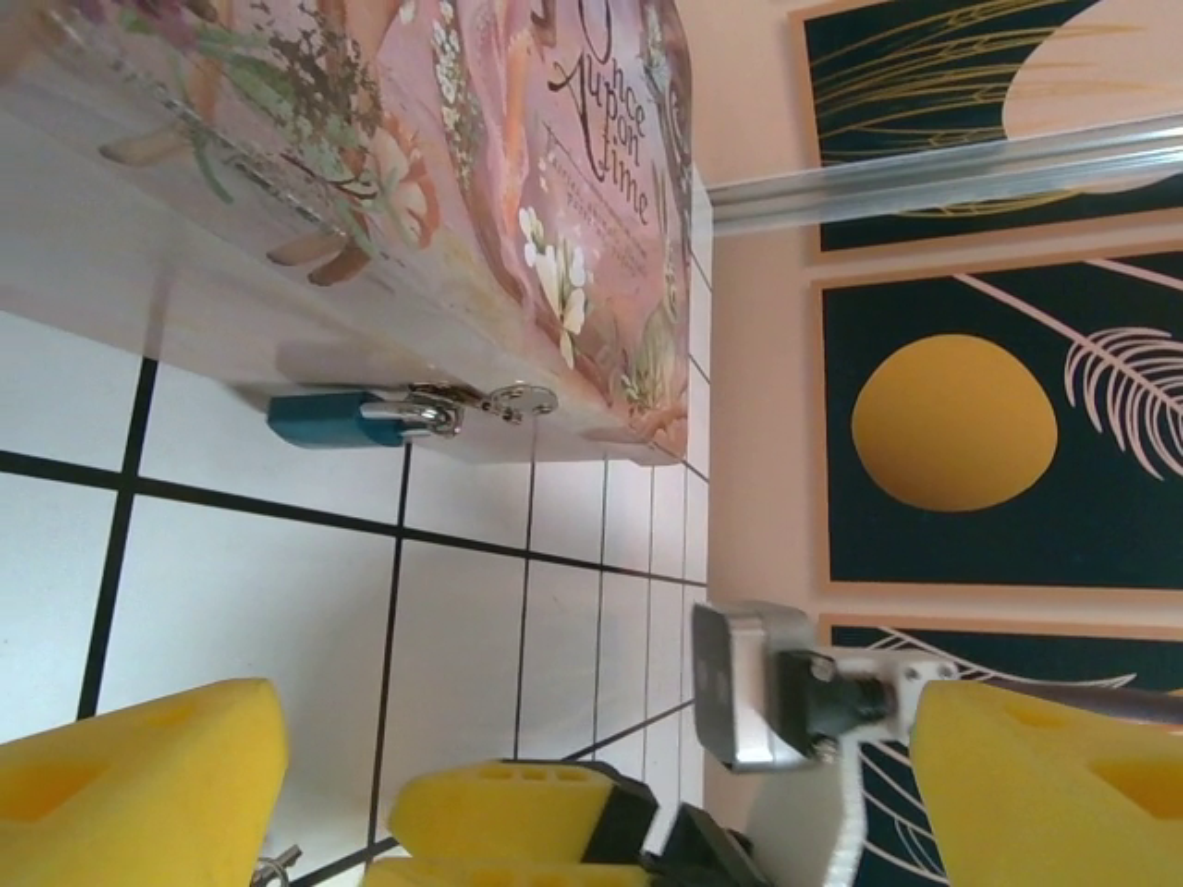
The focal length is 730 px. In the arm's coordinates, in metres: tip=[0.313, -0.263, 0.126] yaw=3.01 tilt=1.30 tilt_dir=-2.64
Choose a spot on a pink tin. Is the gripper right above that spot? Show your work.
Pink tin: pixel (370, 167)
Spot straight below the gripper: (3, 666)
Gap right in the image ≈ -0.015 m, after correcting for the viewing angle (in raw pixels, the point is right of the landing spot)
Gap up in the image ≈ 0.074 m
Image right, in the arm's axes = (cos(yaw), sin(yaw)) = (cos(3.01), sin(3.01)) = (-0.991, 0.131)
Image up, in the arm's axes = (-sin(yaw), cos(yaw)) = (-0.131, -0.991)
Move = gap right × image right + gap up × image up = -0.015 × (-0.991, 0.131) + 0.074 × (-0.131, -0.991) = (0.005, -0.075) m
New position = tip + move = (0.313, -0.263) + (0.005, -0.075) = (0.318, -0.338) m
Length of the move = √(0.005² + (-0.075)²) = 0.075 m
Lined up (within 0.02 m)? 0.075 ≥ 0.02, so no
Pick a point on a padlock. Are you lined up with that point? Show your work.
Padlock: pixel (331, 420)
Spot straight below the gripper: (3, 666)
Gap right in the image ≈ 0.049 m
Gap up in the image ≈ 0.053 m
Image right, in the arm's axes = (cos(yaw), sin(yaw)) = (cos(3.01), sin(3.01)) = (-0.991, 0.131)
Image up, in the arm's axes = (-sin(yaw), cos(yaw)) = (-0.131, -0.991)
Move = gap right × image right + gap up × image up = 0.049 × (-0.991, 0.131) + 0.053 × (-0.131, -0.991) = (-0.056, -0.046) m
New position = tip + move = (0.313, -0.263) + (-0.056, -0.046) = (0.257, -0.309) m
Length of the move = √((-0.056)² + (-0.046)²) = 0.072 m
Lined up (within 0.02 m)? 0.072 ≥ 0.02, so no
